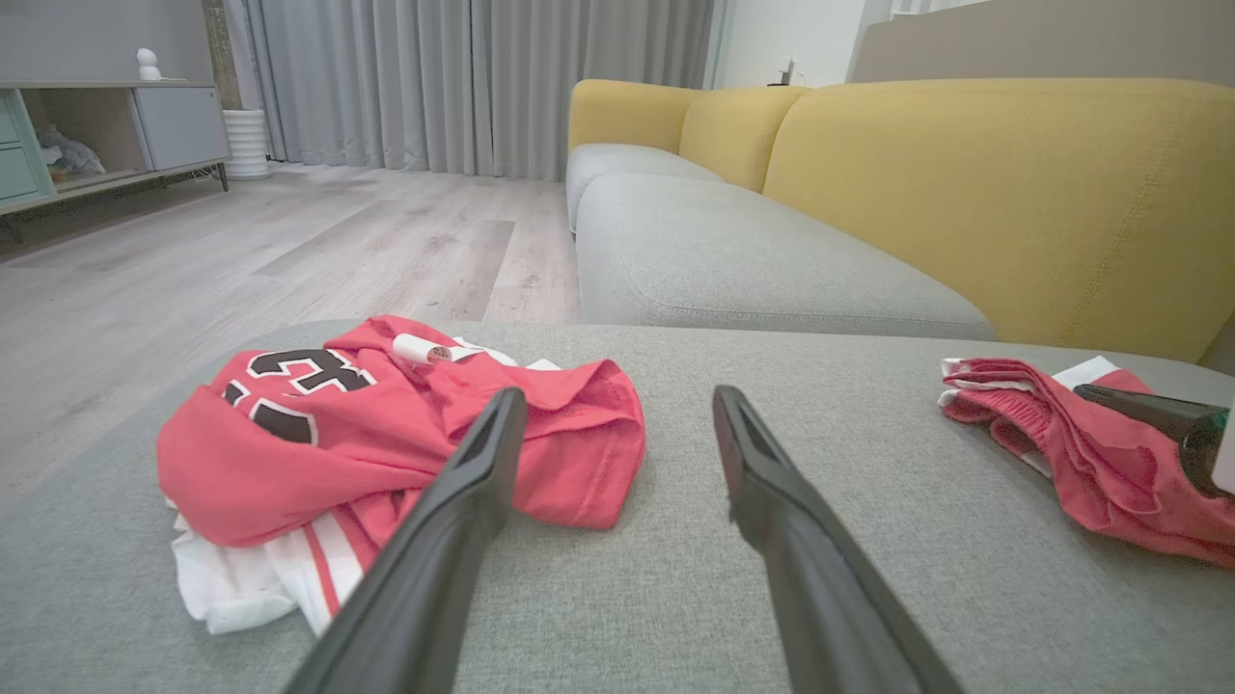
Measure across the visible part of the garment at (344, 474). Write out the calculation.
Actual size ≈ 19.8 cm
Endpoints: (179, 518), (636, 397)
Size in pixels = √((636 - 179)² + (518 - 397)²) = 473 px
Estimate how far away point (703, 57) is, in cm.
322.2
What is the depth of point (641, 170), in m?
1.59
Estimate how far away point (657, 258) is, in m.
0.70
